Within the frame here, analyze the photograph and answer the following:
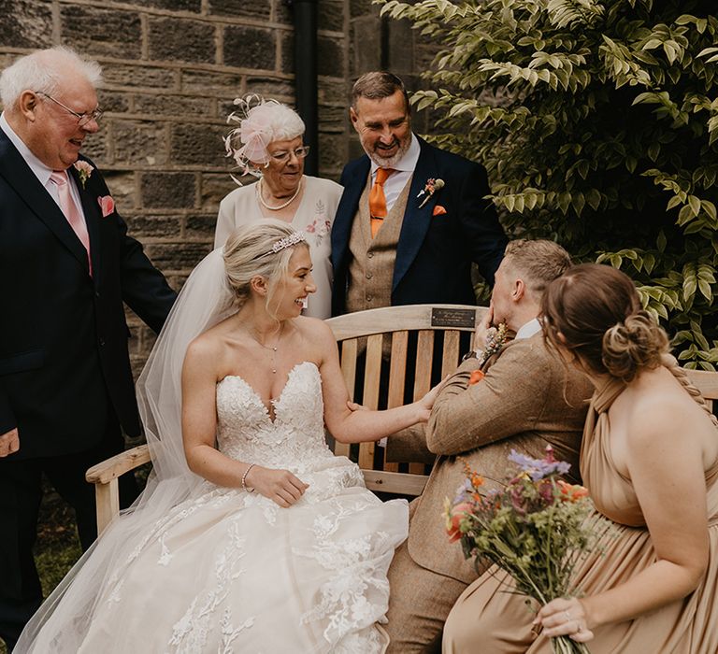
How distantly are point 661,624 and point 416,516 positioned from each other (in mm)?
864

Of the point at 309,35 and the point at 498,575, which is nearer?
the point at 498,575

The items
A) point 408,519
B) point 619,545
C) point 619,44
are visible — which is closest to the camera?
point 619,545

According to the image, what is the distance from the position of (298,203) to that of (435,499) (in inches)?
66.4

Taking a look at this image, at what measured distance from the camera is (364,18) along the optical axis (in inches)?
211

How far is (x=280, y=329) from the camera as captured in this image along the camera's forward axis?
10.3 ft

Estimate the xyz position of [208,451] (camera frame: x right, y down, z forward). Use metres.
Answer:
(-0.51, 0.42, 2.91)

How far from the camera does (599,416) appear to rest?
231cm

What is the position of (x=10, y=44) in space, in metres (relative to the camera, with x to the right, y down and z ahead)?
(-1.84, -1.49, 4.55)

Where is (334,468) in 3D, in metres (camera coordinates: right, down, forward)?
(-0.09, 0.50, 3.05)

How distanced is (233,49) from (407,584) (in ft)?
12.0

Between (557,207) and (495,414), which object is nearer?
(495,414)

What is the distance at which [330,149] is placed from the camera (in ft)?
18.1

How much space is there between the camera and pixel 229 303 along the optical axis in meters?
3.12

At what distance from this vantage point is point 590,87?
361cm

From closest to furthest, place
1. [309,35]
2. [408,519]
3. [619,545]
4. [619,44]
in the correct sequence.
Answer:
[619,545], [408,519], [619,44], [309,35]

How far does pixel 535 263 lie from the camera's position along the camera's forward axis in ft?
8.91

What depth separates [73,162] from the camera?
10.3 feet

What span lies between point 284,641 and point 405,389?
139cm

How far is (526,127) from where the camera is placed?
3.79m

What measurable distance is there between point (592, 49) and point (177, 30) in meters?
2.53

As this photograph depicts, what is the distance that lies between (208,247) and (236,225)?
141 cm

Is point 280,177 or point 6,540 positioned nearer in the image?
point 6,540
